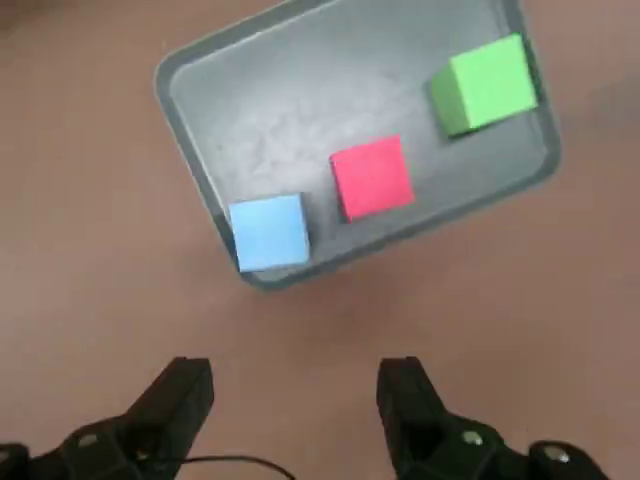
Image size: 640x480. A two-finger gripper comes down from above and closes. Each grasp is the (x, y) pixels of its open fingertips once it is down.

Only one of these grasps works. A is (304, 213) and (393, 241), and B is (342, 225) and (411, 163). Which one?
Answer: B

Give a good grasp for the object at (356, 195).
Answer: [[326, 189], [410, 166]]

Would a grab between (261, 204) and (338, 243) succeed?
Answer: No

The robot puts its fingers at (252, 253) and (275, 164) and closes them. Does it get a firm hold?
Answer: No

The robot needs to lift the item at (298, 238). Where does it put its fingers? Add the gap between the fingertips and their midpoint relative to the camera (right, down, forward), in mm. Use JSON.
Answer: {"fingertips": [[229, 236], [317, 222]], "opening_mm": 84, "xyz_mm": [-47, -14, 368]}

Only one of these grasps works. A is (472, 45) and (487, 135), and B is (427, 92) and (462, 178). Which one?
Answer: A

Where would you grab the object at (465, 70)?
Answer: [[443, 54], [512, 124]]

